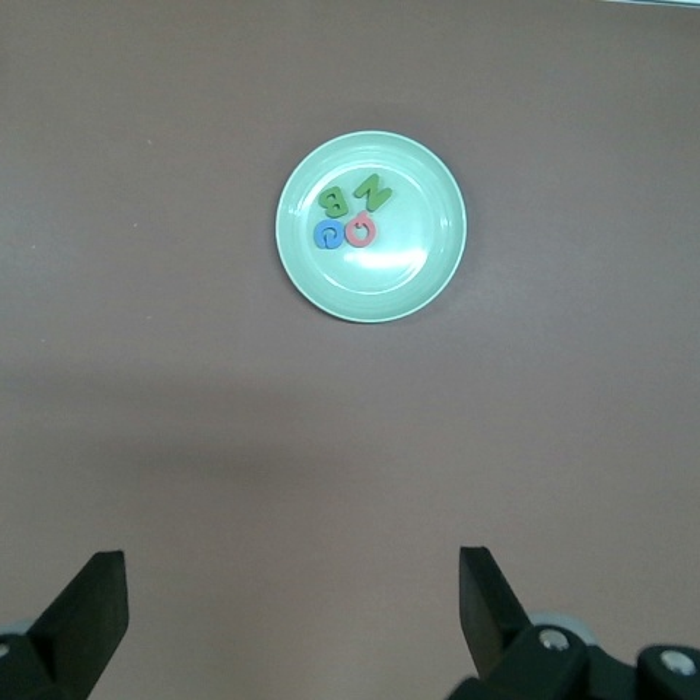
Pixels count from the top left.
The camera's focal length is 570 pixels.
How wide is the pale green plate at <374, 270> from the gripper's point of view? Around 198 mm, I'd say.
